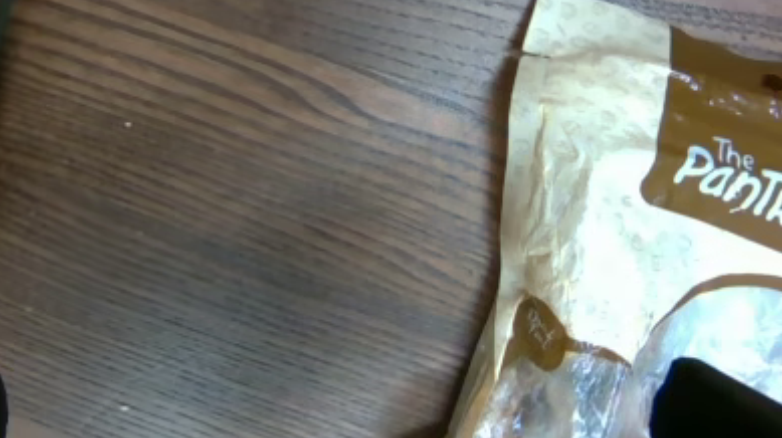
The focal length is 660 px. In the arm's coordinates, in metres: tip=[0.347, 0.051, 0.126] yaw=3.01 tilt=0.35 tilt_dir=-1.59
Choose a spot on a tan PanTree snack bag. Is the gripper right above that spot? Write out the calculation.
Tan PanTree snack bag: pixel (726, 213)
Going straight down, the gripper lands at: (318, 221)
Offset right in the image ~ 0.123 m
Offset up in the image ~ 0.009 m
Image right, in the arm's axes = (cos(yaw), sin(yaw)) = (cos(3.01), sin(3.01)) = (-0.991, 0.131)
Image up, in the arm's axes = (-sin(yaw), cos(yaw)) = (-0.131, -0.991)
Move = offset right * image right + offset up * image up = 0.123 * (-0.991, 0.131) + 0.009 * (-0.131, -0.991) = (-0.123, 0.007) m
New position = tip + move = (0.347, 0.051) + (-0.123, 0.007) = (0.224, 0.058) m
Length of the move = sqrt((-0.123)**2 + 0.007**2) = 0.123 m
Lined up (within 0.02 m)? 0.123 >= 0.02, so no
